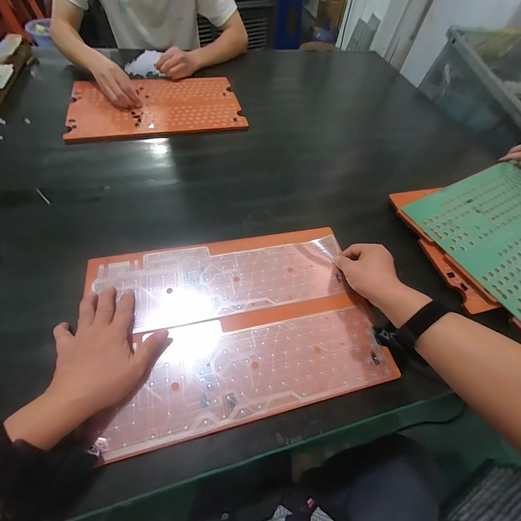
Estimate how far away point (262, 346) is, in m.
0.36
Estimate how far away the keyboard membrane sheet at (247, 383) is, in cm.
34.0
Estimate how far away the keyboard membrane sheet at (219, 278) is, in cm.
39.7
